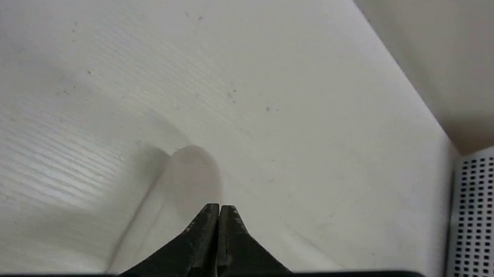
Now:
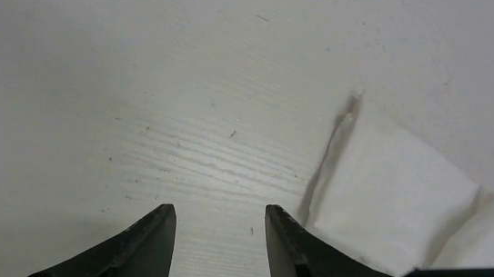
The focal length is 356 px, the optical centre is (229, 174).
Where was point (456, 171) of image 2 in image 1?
out of view
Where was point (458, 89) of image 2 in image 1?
[337, 222]
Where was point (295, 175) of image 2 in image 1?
out of view
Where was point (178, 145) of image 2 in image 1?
out of view
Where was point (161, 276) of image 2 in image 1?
on the gripper
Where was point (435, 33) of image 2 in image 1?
[326, 171]
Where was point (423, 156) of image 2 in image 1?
out of view
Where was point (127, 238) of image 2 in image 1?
on the gripper
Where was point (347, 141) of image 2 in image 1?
hidden
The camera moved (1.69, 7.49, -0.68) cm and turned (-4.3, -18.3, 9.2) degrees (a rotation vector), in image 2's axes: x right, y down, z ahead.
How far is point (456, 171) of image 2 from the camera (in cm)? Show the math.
In image 1: out of view, so can't triangulate
Depth by eye ~ 31.6 cm
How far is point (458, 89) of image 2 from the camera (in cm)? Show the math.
In image 1: (337, 222)
Lens distortion: small
Corrected for the turn = (337, 222) rotated by (4.3, 18.3, -9.2) degrees = (484, 170)
Disparity in y = 170 - 89 = 81 px
Pixels from centre = 170 - 174 = -4 px
Depth = (focal length * move down - pixels from centre * move ahead) / disparity = (356 * 7.49 - (-4) * (-0.68)) / 81 = (2666.44 - 2.72) / 81 = 2663.72 / 81 = 32.9 cm
